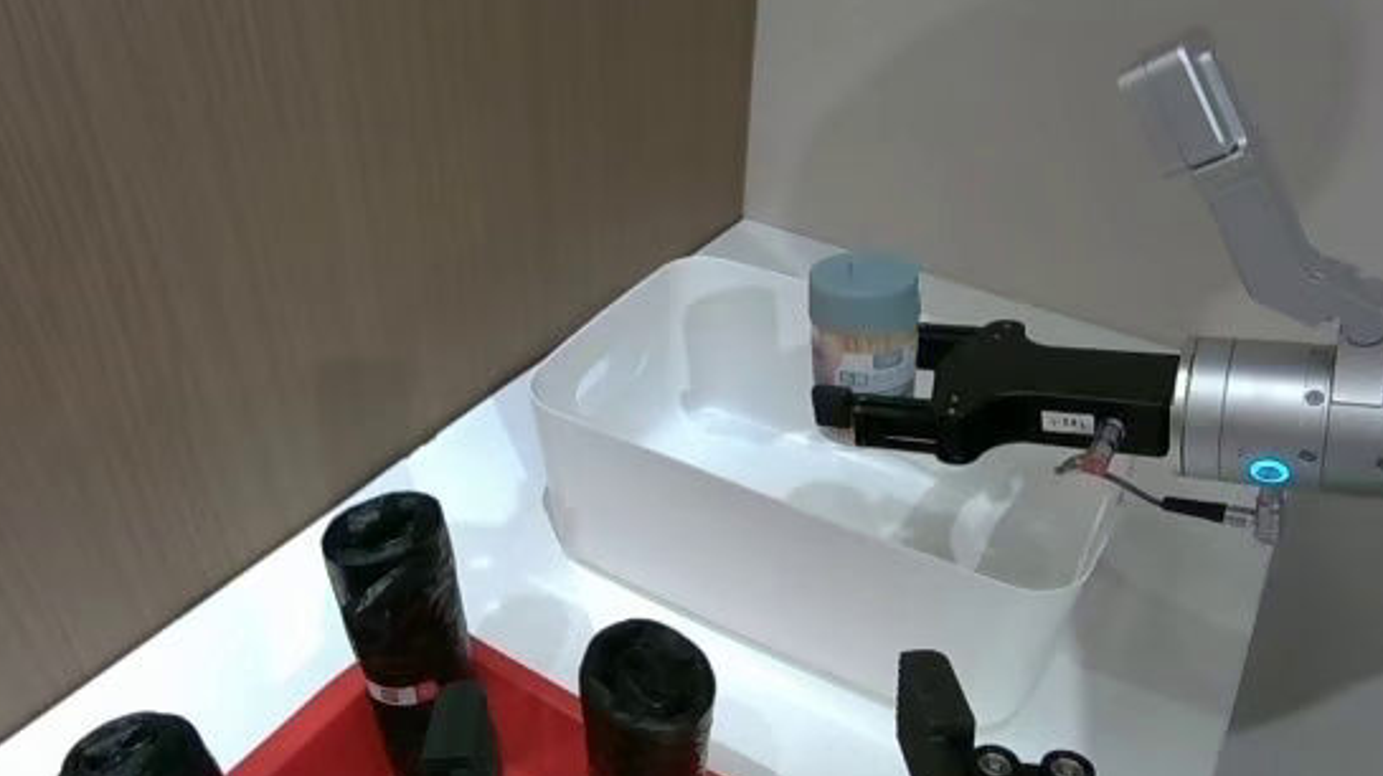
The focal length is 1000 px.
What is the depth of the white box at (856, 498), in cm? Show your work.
Actual size ≈ 30.3 cm
Edges: (552, 355), (1075, 602)
Apparent size = √((1075 - 552)² + (602 - 355)²) = 578 px
Depth = focal length × actual size / apparent size = 1000 × 30.3 / 578 = 52.4 cm
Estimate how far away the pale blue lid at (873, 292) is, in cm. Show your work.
Actual size ≈ 4.7 cm
Edges: (810, 292), (917, 292)
Apparent size = 917 - 810 = 107 px
Depth = focal length × actual size / apparent size = 1000 × 4.7 / 107 = 43.9 cm
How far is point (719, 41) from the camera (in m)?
0.830
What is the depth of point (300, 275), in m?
0.547
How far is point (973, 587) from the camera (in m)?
0.438
